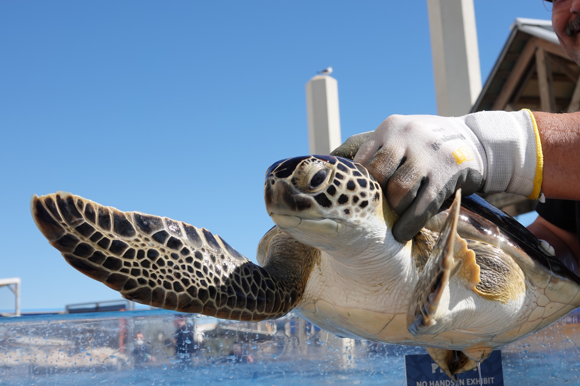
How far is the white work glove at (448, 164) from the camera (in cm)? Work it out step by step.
Edges: (353, 158), (542, 158)
True size ≈ 16.4 cm
Size in pixels = 542 - 353 = 189 px
Focal length ≈ 800 px
Distance = focal length × true size / size in pixels = 800 × 16.4 / 189 = 69.4 cm
